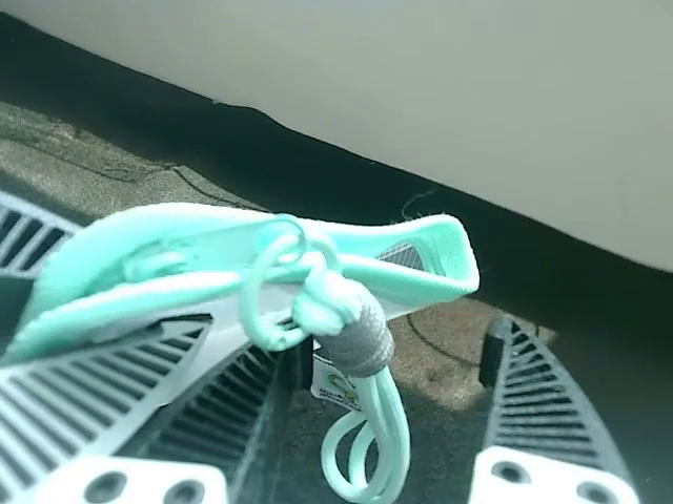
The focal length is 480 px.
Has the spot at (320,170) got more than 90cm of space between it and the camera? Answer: No
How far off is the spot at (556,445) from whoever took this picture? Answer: 8.2cm
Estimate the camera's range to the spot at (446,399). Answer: 30.9cm
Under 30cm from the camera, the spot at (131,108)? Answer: No
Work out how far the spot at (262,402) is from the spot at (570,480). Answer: 5.7cm
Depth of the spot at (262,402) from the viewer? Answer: 9.9cm
